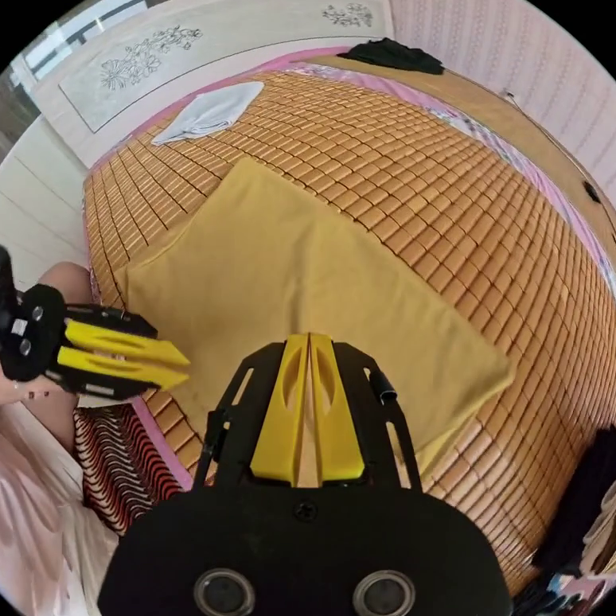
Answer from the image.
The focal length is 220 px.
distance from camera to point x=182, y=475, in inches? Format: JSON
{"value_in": 7}

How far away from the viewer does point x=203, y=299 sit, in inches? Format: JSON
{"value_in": 10}

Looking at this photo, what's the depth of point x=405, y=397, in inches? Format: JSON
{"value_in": 8}

